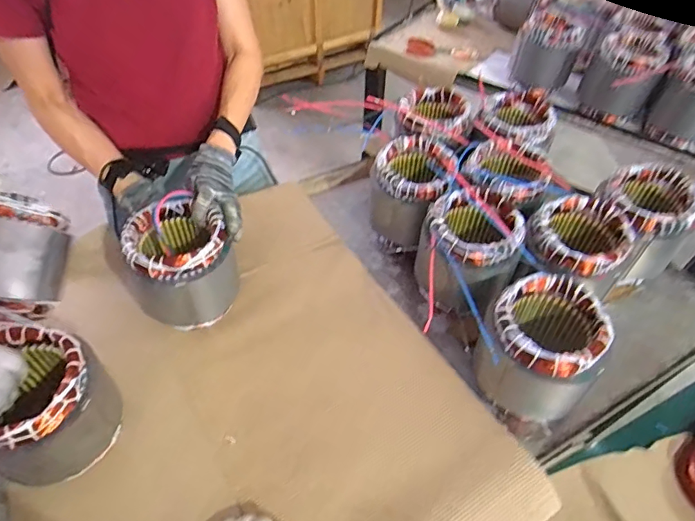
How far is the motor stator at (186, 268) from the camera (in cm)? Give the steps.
Edges: (179, 189), (179, 330)
Actual span: about 21.7 cm
Apparent span = 330 - 189 = 141 px
Focal length: about 460 px
Depth = focal length * actual span / apparent span = 460 * 21.7 / 141 = 70.8 cm
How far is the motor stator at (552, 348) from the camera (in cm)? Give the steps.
Edges: (581, 284), (503, 410)
Actual span: about 20.3 cm
Apparent span = sqrt((581 - 503)^2 + (410 - 284)^2) = 148 px
Depth = focal length * actual span / apparent span = 460 * 20.3 / 148 = 63.1 cm
